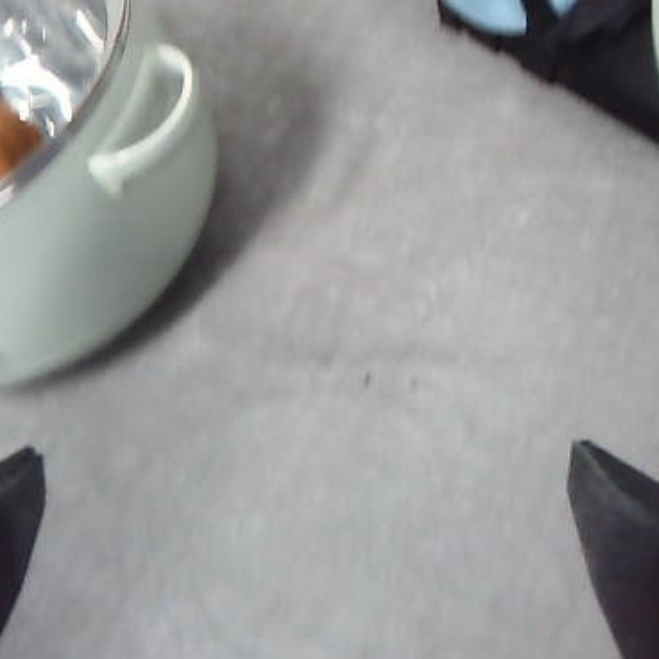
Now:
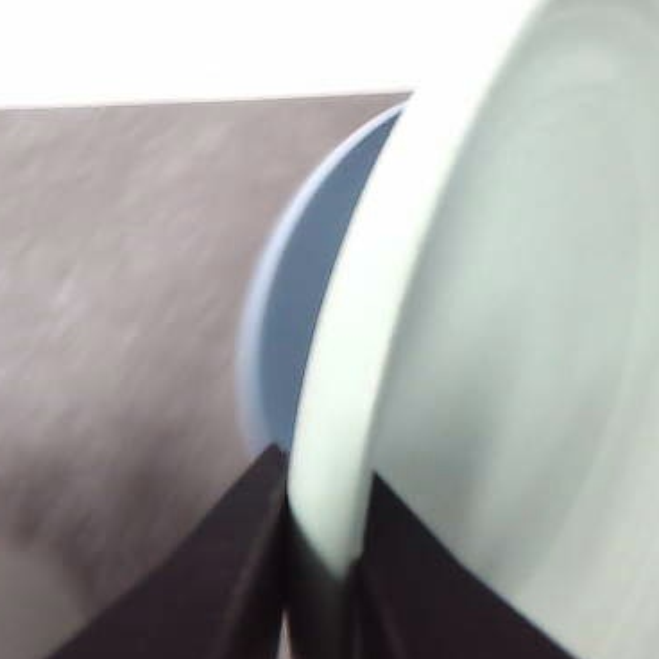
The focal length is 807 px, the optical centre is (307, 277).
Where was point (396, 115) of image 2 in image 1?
out of view
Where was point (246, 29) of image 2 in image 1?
out of view
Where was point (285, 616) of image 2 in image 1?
on the gripper
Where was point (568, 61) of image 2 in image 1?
out of view
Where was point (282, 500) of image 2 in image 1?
on the gripper
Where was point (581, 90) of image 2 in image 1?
out of view
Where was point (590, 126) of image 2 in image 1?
out of view
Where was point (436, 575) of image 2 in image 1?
on the gripper
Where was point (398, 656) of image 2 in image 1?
on the gripper
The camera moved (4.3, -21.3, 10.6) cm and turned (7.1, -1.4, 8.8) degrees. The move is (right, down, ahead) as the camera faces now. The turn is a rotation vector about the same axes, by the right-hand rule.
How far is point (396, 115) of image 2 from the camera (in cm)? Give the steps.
Match in image 1: out of view, so can't triangulate
Estimated depth ≈ 28.8 cm
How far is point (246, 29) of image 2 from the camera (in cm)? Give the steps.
Match in image 1: out of view, so can't triangulate
Estimated depth ≈ 60.9 cm
